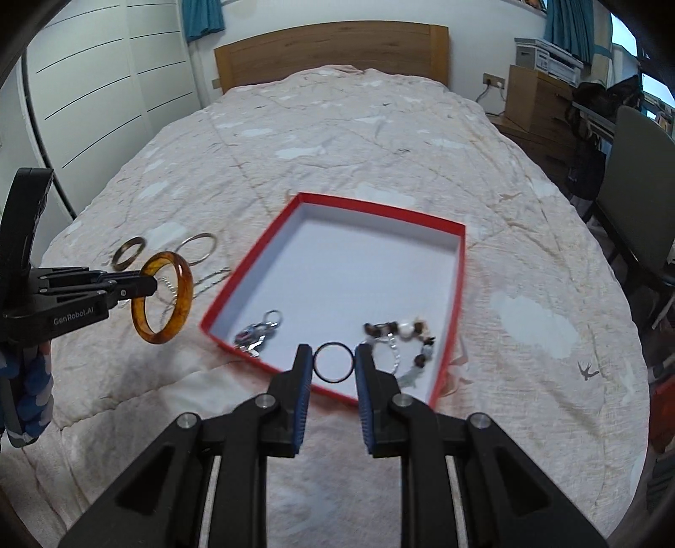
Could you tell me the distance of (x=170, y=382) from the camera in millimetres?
202

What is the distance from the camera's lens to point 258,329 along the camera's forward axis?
238 millimetres

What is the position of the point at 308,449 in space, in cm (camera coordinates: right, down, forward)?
(-1.9, 12.3, 16.3)

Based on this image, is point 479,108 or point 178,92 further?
point 178,92

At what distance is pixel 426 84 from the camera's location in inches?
35.97

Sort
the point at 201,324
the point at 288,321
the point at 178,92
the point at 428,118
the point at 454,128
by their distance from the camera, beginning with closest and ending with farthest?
the point at 201,324
the point at 288,321
the point at 454,128
the point at 428,118
the point at 178,92

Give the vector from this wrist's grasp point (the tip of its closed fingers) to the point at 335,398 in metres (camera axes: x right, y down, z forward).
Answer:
(0.000, 0.051, 0.054)

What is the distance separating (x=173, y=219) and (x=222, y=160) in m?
0.239

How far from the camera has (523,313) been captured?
21.3 cm

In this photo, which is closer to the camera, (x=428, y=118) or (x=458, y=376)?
(x=458, y=376)

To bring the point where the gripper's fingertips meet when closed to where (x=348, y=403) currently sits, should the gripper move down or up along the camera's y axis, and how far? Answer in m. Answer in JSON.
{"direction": "down", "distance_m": 0.053}

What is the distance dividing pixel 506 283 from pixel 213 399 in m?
0.314

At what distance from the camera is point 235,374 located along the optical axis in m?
0.206

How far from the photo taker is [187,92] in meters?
1.320

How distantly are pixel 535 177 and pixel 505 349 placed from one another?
426mm

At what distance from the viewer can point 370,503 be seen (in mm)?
133

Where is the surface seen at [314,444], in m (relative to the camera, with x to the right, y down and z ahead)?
(-0.014, 0.119, 0.166)

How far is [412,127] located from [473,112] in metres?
0.416

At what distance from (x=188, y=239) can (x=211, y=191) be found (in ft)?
0.466

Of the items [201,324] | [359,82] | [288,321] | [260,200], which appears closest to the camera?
[201,324]

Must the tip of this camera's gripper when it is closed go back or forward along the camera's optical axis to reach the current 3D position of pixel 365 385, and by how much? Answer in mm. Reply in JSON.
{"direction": "back", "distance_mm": 40}

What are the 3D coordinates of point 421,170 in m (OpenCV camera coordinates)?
(0.159, -0.204, 0.418)

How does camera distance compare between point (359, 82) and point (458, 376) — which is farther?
point (359, 82)

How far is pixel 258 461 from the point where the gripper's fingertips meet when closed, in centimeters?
7.9

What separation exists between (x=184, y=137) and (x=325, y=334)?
1.008 metres

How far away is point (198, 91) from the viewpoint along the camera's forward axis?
56.04 inches

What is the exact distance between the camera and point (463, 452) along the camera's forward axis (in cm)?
6.0
